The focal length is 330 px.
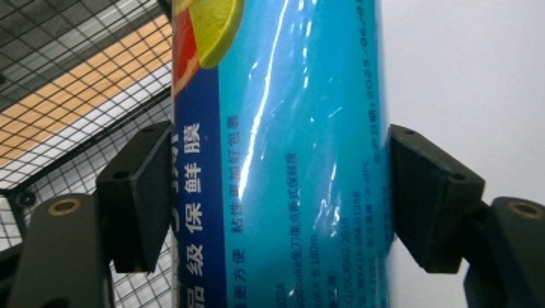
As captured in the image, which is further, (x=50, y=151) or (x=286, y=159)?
(x=50, y=151)

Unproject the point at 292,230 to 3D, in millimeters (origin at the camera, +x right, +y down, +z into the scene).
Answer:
(4, 17, 74)

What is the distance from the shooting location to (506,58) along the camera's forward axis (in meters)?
0.279

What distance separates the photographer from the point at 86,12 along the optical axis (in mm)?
1018

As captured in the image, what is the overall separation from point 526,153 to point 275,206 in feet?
0.882

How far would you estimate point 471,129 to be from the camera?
266 millimetres

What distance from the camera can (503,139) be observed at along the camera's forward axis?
0.865 ft

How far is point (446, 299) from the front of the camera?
23.9 cm

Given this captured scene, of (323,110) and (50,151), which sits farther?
(50,151)

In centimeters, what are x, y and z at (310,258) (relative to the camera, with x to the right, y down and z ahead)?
(0.8, 2.3, 7.4)

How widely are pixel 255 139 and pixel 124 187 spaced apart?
31 mm

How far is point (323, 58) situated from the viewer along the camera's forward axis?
0.255 ft

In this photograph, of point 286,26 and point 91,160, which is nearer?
point 286,26

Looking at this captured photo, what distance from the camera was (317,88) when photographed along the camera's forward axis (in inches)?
3.03

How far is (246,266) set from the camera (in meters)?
0.073

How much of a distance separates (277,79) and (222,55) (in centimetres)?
1.4

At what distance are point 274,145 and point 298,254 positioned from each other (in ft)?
0.081

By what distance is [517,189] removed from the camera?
10.02 inches

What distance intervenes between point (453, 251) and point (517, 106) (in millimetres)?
247

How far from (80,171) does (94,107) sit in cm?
6.2

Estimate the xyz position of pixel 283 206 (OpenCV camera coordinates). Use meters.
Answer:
(0.002, 0.012, 0.074)
